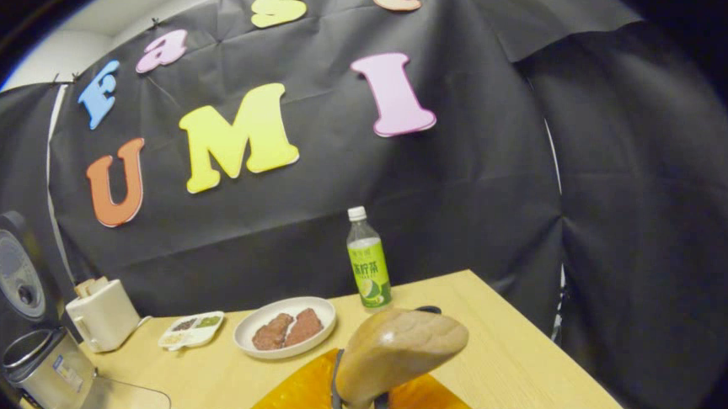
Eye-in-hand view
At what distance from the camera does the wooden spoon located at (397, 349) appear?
roughly 63 mm
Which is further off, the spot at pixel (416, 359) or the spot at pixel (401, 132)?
the spot at pixel (401, 132)
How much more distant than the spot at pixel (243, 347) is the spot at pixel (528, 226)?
roughly 340 mm
